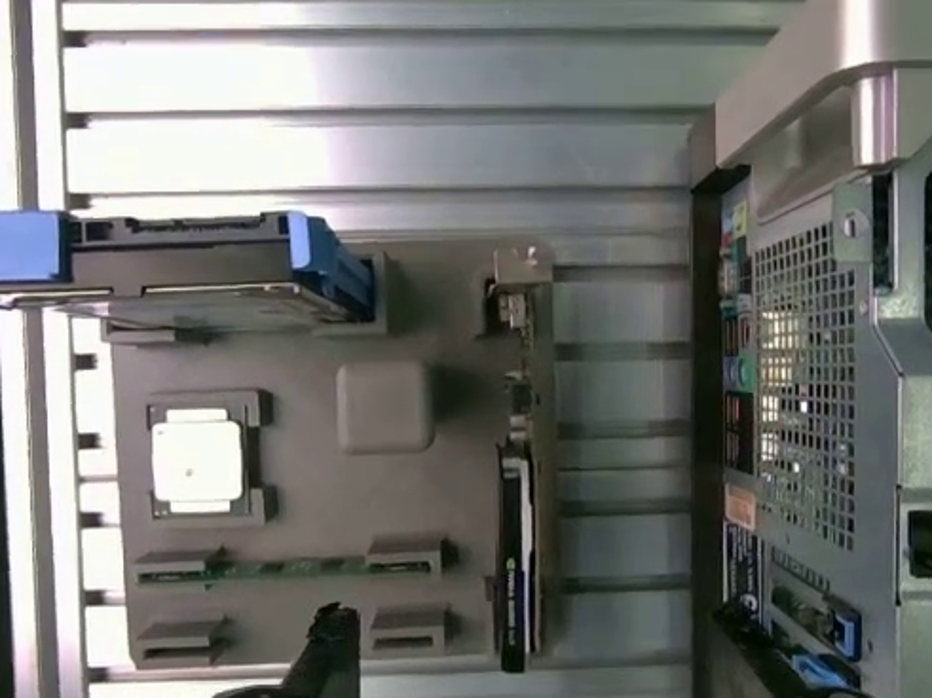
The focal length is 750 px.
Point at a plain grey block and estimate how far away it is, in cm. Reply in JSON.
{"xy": [386, 416], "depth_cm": 23.1}
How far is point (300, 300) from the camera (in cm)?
24.1
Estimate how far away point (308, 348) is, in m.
0.366
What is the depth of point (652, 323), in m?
0.380
